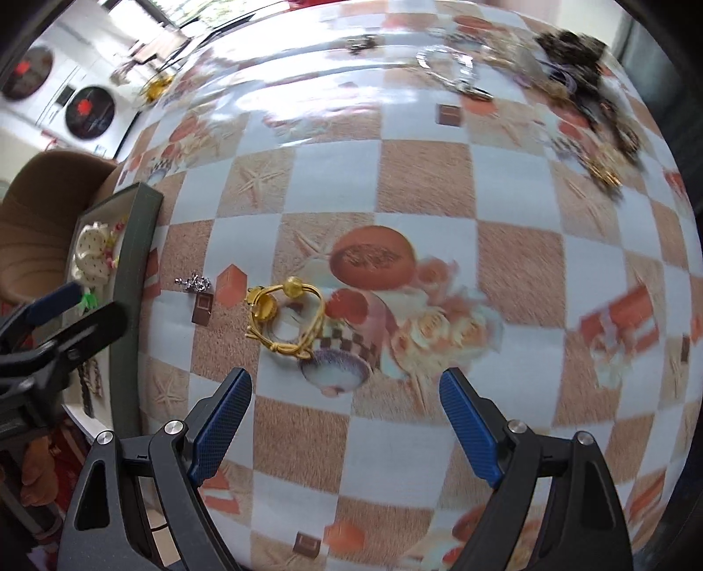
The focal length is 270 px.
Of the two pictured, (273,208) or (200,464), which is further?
(273,208)

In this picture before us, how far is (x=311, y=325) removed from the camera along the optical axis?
0.16 meters

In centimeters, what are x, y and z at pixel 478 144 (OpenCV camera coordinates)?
(9.9, -11.4, 15.7)

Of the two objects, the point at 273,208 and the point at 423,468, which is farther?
the point at 273,208

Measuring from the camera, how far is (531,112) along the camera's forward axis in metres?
0.15

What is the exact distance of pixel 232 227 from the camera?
19.6 cm

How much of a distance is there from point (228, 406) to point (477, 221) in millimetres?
168

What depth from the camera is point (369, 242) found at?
166mm

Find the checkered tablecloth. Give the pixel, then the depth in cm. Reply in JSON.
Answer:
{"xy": [422, 185], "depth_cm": 16.3}

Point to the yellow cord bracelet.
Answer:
[286,319]

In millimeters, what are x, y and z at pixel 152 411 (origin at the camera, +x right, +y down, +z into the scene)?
(-185, 108, 196)

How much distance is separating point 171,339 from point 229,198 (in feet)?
0.43

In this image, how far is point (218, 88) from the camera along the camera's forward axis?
244mm

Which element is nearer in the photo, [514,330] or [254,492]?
[514,330]

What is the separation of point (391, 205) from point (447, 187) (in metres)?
0.04

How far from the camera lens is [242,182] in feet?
0.66

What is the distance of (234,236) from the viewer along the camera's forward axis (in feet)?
0.64

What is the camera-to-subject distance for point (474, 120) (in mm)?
159

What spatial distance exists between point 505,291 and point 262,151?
0.22 m
